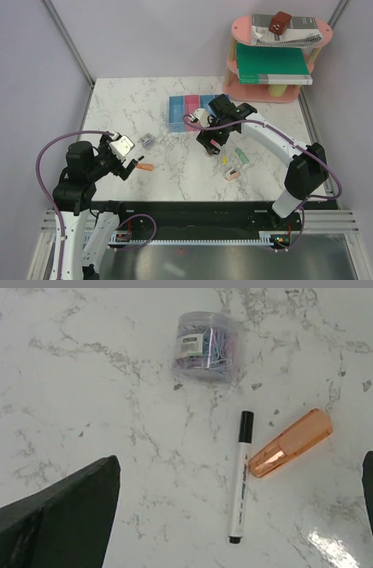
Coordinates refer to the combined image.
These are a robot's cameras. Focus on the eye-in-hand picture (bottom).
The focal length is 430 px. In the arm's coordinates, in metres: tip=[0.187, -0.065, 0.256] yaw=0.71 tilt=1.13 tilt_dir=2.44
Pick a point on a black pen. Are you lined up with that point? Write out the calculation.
Black pen: pixel (238, 492)
Where the gripper would land, going straight down: (338, 490)
Error right in the image ≈ -0.089 m
Error up in the image ≈ 0.000 m
Image right, in the arm's axes = (cos(yaw), sin(yaw)) = (cos(0.71), sin(0.71)) = (0.758, 0.652)
Image up, in the arm's axes = (-sin(yaw), cos(yaw)) = (-0.652, 0.758)
Move = error right × image right + error up × image up = -0.089 × (0.758, 0.652) + 0.000 × (-0.652, 0.758) = (-0.067, -0.058) m
Target = tip + move = (0.187, -0.065) + (-0.067, -0.058) = (0.120, -0.123) m
Distance to move = √((-0.067)² + (-0.058)²) = 0.089 m
Lined up (within 0.02 m)? 0.089 ≥ 0.02, so no
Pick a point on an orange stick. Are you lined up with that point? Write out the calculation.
Orange stick: pixel (291, 445)
Where the gripper would land, going straight down: (338, 490)
Error right in the image ≈ -0.037 m
Error up in the image ≈ 0.040 m
Image right, in the arm's axes = (cos(yaw), sin(yaw)) = (cos(0.71), sin(0.71)) = (0.758, 0.652)
Image up, in the arm's axes = (-sin(yaw), cos(yaw)) = (-0.652, 0.758)
Move = error right × image right + error up × image up = -0.037 × (0.758, 0.652) + 0.040 × (-0.652, 0.758) = (-0.054, 0.006) m
Target = tip + move = (0.187, -0.065) + (-0.054, 0.006) = (0.133, -0.059) m
Distance to move = √((-0.054)² + 0.006²) = 0.054 m
Lined up (within 0.02 m)? 0.054 ≥ 0.02, so no
